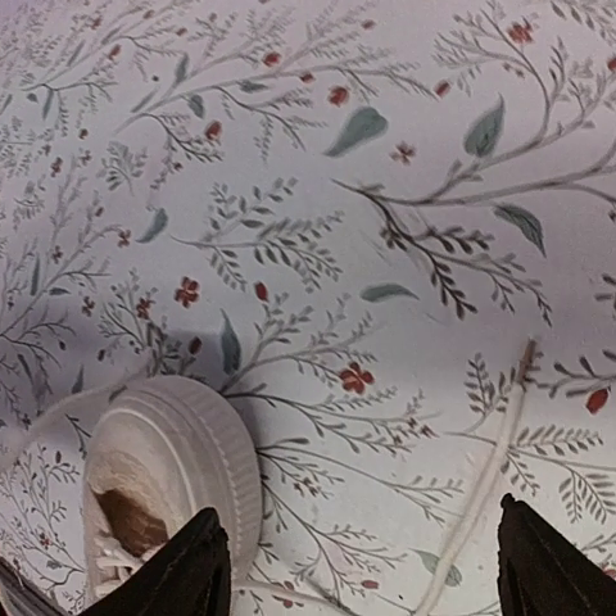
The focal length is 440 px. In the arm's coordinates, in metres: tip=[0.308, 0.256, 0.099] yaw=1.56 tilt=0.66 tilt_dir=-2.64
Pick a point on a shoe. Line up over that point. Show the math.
Shoe: pixel (171, 452)
Spot straight below the gripper: (435, 453)
Offset right in the image ≈ -0.096 m
Offset up in the image ≈ 0.002 m
Image right, in the arm's axes = (cos(yaw), sin(yaw)) = (cos(1.56), sin(1.56)) = (0.011, 1.000)
Image up, in the arm's axes = (-sin(yaw), cos(yaw)) = (-1.000, 0.011)
Move = offset right × image right + offset up × image up = -0.096 × (0.011, 1.000) + 0.002 × (-1.000, 0.011) = (-0.003, -0.096) m
Goal = tip + move = (0.308, 0.256) + (-0.003, -0.096) = (0.305, 0.160) m
Distance to move = √((-0.003)² + (-0.096)²) = 0.096 m
Lined up before the move (within 0.02 m)? 0.096 ≥ 0.02, so no
